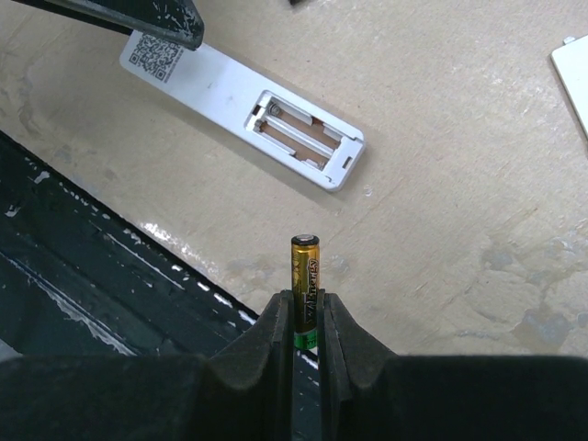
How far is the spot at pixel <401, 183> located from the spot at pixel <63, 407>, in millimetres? approx. 210 millimetres
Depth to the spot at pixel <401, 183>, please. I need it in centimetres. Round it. approx. 22 centimetres
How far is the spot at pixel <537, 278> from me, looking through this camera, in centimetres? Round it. approx. 21 centimetres
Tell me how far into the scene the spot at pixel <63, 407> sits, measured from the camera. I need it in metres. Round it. approx. 0.03 metres
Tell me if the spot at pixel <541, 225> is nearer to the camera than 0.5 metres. yep
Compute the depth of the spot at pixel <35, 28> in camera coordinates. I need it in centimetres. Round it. approx. 27 centimetres
